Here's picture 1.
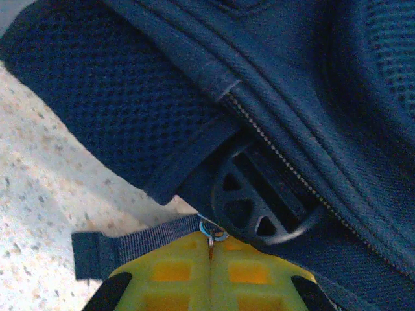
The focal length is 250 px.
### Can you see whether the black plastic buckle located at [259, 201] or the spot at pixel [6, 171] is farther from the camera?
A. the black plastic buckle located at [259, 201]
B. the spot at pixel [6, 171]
B. the spot at pixel [6, 171]

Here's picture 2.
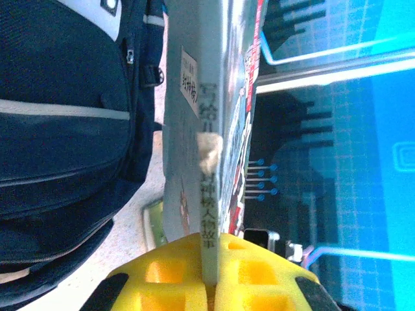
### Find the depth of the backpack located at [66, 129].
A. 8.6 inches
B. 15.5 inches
A. 8.6 inches

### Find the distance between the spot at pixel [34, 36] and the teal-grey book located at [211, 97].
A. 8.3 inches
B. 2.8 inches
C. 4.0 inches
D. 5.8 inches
A. 8.3 inches

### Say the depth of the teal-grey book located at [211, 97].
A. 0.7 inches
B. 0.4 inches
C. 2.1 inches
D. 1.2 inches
C. 2.1 inches

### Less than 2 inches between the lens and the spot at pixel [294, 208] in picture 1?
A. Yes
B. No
B. No

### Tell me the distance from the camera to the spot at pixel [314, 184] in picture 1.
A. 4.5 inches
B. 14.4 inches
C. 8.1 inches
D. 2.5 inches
D. 2.5 inches

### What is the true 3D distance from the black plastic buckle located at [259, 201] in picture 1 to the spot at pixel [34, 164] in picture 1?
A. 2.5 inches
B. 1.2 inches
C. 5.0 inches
C. 5.0 inches

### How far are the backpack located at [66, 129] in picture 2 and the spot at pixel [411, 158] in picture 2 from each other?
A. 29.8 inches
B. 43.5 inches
A. 29.8 inches

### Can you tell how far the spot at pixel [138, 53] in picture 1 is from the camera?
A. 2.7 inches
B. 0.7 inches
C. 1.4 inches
A. 2.7 inches

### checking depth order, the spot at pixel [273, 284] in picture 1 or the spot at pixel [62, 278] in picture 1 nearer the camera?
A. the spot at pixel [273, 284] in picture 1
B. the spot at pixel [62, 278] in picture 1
A. the spot at pixel [273, 284] in picture 1

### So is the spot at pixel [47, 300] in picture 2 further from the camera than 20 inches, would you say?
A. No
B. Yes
A. No

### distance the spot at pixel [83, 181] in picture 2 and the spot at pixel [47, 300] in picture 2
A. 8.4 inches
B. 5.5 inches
B. 5.5 inches

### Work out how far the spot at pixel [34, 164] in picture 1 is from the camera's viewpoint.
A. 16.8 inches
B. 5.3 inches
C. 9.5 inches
B. 5.3 inches

